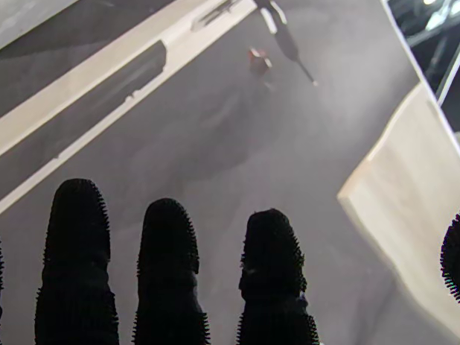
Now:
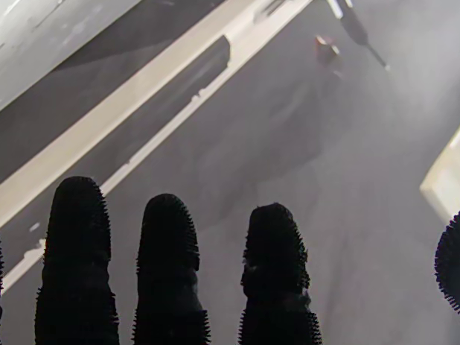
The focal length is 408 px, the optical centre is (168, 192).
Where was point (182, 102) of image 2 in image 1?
[116, 101]
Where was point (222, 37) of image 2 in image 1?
[159, 42]
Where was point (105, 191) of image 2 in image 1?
[32, 183]
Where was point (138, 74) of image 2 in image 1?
[73, 71]
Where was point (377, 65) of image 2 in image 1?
[306, 80]
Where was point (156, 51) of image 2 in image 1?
[93, 49]
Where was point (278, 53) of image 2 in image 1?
[213, 61]
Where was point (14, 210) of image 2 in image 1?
out of view
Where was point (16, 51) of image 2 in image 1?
out of view
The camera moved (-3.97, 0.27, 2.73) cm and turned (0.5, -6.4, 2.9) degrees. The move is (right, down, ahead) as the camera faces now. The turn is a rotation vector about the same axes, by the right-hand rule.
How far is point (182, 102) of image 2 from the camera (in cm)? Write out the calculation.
In image 1: (116, 101)
Lens distortion: small
Corrected for the turn = (116, 101) rotated by (-0.5, 6.4, -2.9) degrees = (157, 107)
Parallax in x = 157 - 182 = -25 px
Pixels from centre = 157 - 168 = -11 px
Depth = (focal length * move right - pixels from centre * move ahead) / parallax = (408 * (-3.97) - (-11) * 2.73) / (-25) = (-1619.76 - (-30.03)) / (-25) = -1589.73 / (-25) = 63.6 cm
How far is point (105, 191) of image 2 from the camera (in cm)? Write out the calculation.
In image 1: (32, 183)
Lens distortion: small
Corrected for the turn = (32, 183) rotated by (-0.5, 6.4, -2.9) degrees = (81, 192)
Parallax in x = 81 - 105 = -24 px
Pixels from centre = 81 - 168 = -87 px
Depth = (focal length * move right - pixels from centre * move ahead) / parallax = (408 * (-3.97) - (-87) * 2.73) / (-24) = (-1619.76 - (-237.51)) / (-24) = -1382.25 / (-24) = 57.6 cm
